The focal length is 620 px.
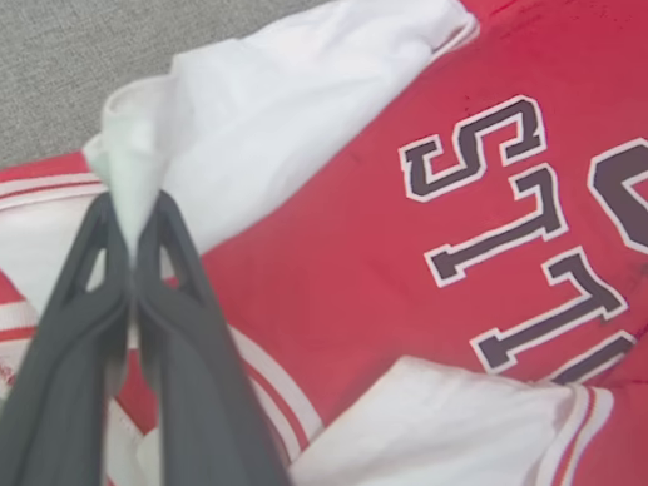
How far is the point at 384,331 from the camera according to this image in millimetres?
227

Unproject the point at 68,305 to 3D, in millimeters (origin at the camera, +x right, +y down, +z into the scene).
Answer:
(-32, 8, 75)

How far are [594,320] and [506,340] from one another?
36 millimetres

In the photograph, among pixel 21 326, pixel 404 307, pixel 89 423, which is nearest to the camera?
pixel 89 423

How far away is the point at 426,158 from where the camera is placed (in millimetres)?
250

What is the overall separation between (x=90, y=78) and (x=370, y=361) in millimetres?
142

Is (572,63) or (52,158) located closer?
(52,158)

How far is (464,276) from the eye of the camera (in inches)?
9.58

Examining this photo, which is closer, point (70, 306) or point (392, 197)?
point (70, 306)

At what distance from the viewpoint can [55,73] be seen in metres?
0.213

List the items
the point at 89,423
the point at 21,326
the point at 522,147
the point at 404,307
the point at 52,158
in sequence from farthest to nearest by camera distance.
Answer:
the point at 522,147
the point at 404,307
the point at 52,158
the point at 21,326
the point at 89,423

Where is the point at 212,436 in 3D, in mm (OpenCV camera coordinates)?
(-11, 20, 66)

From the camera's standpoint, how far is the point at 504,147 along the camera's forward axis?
263 millimetres

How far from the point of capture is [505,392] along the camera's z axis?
0.221 metres

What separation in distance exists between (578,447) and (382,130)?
0.121 meters

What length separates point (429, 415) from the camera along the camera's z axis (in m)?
0.212

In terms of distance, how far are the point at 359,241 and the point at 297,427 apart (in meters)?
0.068

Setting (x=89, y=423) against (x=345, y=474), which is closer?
(x=89, y=423)

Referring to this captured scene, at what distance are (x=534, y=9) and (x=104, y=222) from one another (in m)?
0.256

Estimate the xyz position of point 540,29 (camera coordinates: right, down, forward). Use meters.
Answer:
(0.092, -0.093, 0.287)

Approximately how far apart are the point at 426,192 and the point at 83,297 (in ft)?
0.605

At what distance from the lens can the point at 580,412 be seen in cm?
22.8

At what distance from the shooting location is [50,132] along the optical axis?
206mm
